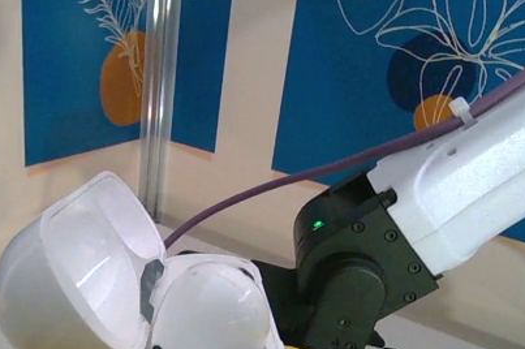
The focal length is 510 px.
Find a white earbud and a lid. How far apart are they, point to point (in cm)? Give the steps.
White earbud: at (212, 321), depth ≈ 7.0 cm
Lid: at (68, 276), depth ≈ 6.4 cm
Gap across the image ≈ 2.0 cm
Depth gap = 7.0 − 6.4 = 0.6 cm
Straight-line distance = √(gap across the image² + depth gap²) = √(2.0² + 0.6²) = 2.1 cm
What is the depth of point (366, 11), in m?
0.70
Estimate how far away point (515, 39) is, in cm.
60.8
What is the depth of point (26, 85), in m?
0.71
